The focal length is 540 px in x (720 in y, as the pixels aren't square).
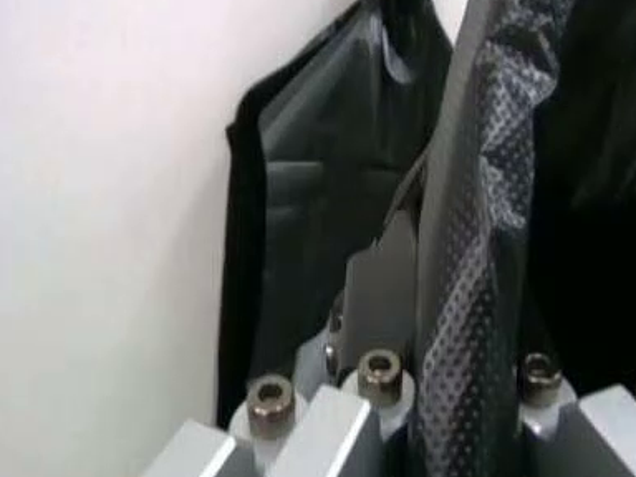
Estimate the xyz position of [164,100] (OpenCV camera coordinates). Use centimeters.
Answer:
(-11.4, -7.8, 42.0)

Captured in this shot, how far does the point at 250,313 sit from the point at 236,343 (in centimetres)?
2.8

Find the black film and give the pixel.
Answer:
(515,120)

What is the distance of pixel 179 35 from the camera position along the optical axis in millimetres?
418

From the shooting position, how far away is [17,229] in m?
0.380

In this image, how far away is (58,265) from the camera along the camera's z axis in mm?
395

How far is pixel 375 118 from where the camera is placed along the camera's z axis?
0.450 meters

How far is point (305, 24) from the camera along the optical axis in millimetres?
470

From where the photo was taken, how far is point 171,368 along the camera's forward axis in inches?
17.56

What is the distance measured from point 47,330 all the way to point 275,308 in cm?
15.9

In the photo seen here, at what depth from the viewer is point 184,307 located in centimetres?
44.6

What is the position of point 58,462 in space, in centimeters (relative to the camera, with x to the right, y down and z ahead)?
(-18.6, 12.2, 40.8)

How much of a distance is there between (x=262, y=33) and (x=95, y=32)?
0.126m

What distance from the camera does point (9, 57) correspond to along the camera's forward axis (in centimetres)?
36.4

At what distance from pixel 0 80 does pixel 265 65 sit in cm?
18.6
